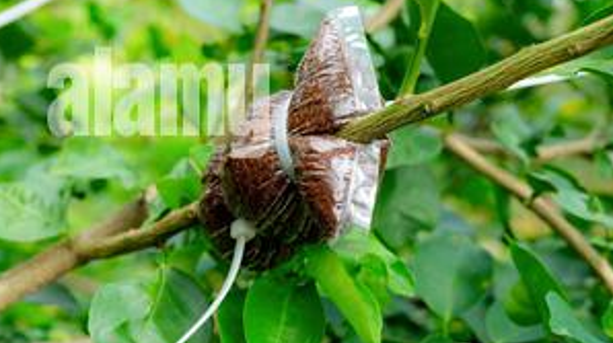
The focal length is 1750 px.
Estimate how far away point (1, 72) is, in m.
1.125
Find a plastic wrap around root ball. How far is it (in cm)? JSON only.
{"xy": [301, 155], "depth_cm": 66.0}
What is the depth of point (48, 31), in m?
1.137
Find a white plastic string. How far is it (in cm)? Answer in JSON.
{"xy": [227, 286], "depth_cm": 69.4}
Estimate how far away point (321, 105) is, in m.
0.662
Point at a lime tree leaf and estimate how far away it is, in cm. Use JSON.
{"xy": [282, 331], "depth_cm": 71.2}
